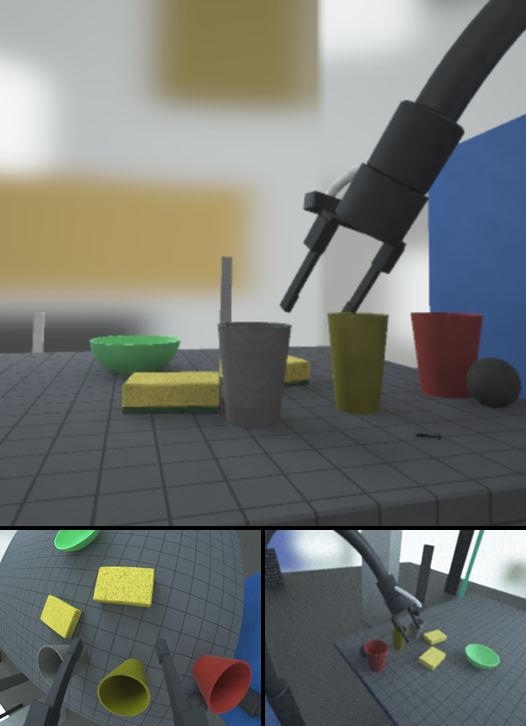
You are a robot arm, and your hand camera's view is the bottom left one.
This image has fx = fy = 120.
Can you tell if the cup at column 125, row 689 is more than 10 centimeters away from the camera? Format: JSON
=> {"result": true}
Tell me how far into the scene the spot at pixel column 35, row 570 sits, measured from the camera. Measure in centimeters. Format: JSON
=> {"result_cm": 28.0}
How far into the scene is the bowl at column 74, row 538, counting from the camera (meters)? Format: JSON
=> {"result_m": 0.252}
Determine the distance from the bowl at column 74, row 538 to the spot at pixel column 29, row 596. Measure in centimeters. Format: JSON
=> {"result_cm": 23.6}
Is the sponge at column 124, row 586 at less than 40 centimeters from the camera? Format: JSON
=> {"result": true}
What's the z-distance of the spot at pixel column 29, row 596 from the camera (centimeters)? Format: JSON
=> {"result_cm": 28.0}
